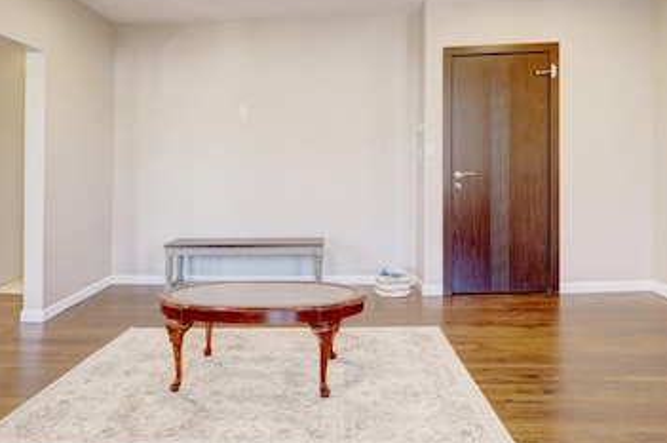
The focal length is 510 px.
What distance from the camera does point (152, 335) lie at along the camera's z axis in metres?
3.28

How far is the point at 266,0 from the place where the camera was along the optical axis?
4.06m

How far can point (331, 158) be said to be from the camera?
4.76 m

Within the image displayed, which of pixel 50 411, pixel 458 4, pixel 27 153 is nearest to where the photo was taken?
pixel 50 411

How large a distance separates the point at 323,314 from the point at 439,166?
2.32 metres

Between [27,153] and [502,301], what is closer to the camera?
[27,153]

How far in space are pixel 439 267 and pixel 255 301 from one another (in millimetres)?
2271

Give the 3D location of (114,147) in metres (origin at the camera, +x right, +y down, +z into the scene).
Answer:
(-2.08, -0.71, 4.70)

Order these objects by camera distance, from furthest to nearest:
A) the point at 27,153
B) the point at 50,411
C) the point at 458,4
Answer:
the point at 458,4 → the point at 27,153 → the point at 50,411

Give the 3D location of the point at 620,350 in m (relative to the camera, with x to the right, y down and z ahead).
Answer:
(1.62, 0.71, 3.16)

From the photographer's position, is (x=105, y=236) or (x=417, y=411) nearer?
(x=417, y=411)

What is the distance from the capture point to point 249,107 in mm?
4710

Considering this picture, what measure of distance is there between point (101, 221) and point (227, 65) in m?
1.83

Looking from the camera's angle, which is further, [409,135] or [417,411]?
[409,135]

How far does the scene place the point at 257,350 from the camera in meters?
3.04

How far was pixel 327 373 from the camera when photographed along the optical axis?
8.79ft

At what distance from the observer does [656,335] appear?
3433 mm

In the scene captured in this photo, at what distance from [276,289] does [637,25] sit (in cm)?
374

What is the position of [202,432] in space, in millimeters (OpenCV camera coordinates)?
(-529, 824, 2122)

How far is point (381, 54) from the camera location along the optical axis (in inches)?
183

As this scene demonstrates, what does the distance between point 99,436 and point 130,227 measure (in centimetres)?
301

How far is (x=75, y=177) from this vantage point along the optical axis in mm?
4006

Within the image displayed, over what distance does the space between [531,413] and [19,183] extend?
471 cm
